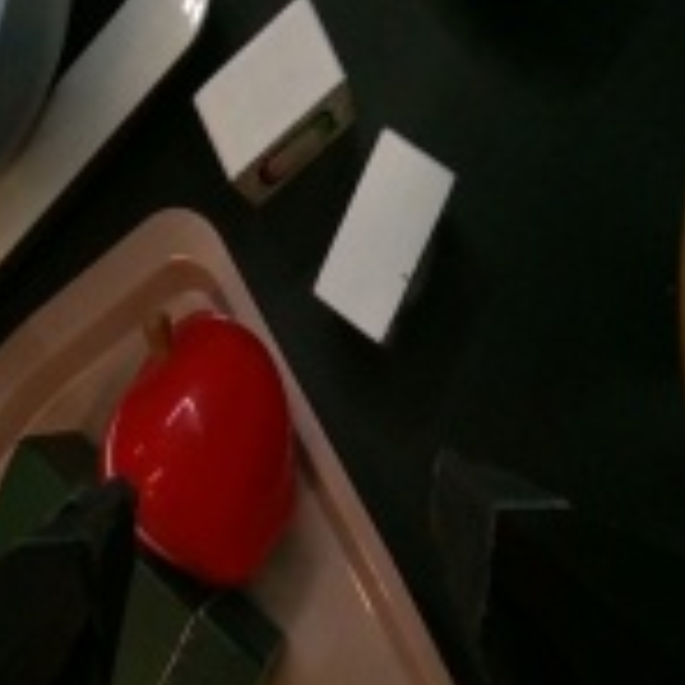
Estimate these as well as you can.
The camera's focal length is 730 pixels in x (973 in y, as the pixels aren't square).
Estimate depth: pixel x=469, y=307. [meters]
around 0.216 meters

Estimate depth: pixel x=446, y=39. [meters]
around 0.220 meters

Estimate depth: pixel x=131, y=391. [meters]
around 0.188 meters

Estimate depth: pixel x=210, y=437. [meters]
around 0.179 meters

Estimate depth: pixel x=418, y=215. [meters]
around 0.185 meters

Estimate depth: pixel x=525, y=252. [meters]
around 0.214 meters

